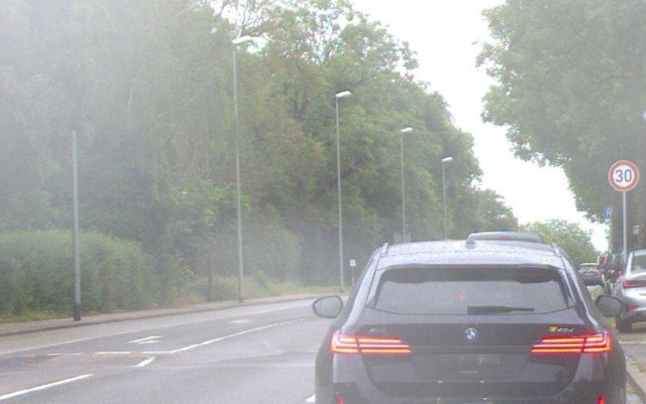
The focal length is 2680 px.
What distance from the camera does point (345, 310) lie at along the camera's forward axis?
15.1 m

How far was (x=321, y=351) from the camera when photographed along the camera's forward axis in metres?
15.1

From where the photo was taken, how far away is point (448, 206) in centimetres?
1511

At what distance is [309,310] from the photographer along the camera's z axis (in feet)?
49.6

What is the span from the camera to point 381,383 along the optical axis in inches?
591

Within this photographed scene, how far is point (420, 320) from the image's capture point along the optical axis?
15.2 meters
